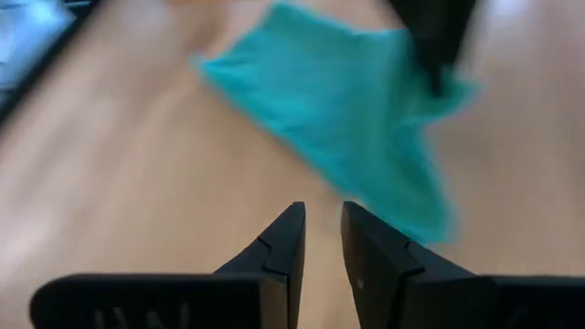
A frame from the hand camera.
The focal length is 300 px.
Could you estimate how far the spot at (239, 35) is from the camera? Close to 36.8 centimetres.
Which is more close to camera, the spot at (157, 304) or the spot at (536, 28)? The spot at (157, 304) is closer to the camera.
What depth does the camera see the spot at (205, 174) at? It's about 26.9 centimetres away.
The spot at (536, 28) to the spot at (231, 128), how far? Best guess: 28.2 centimetres.
